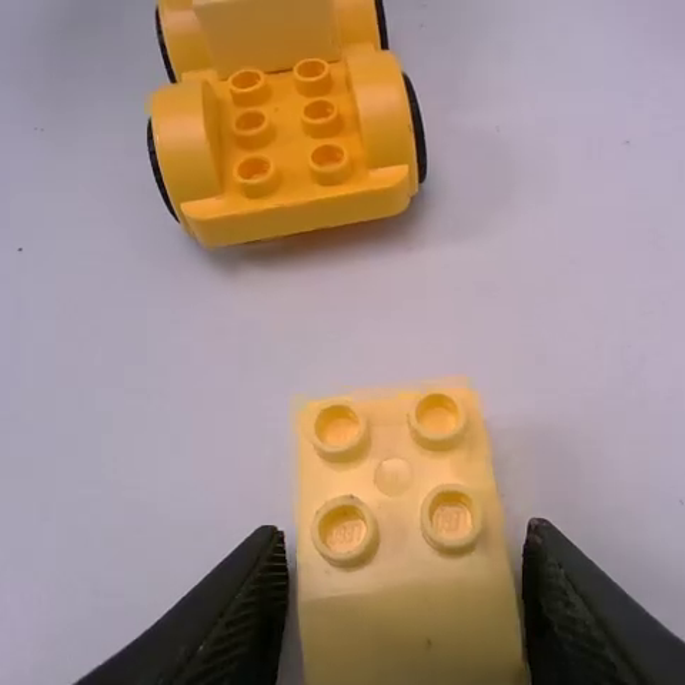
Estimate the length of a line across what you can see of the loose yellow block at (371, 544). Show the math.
Real size ≈ 3.1 cm
Edge pixels: (296, 553), (504, 531)
Size in the image = √((504 − 296)² + (553 − 531)²) = 209 px
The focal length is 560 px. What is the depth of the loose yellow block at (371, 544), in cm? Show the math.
Distance from the camera = focal length × real size ÷ size in the image = 560 × 3.1 ÷ 209 = 8.3 cm
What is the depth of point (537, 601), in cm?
8.5
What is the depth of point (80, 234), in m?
0.145
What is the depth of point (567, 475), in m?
0.108
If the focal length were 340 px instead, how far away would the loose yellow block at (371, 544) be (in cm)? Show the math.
Distance from the camera = focal length × real size ÷ size in the image = 340 × 3.1 ÷ 209 = 5.0 cm
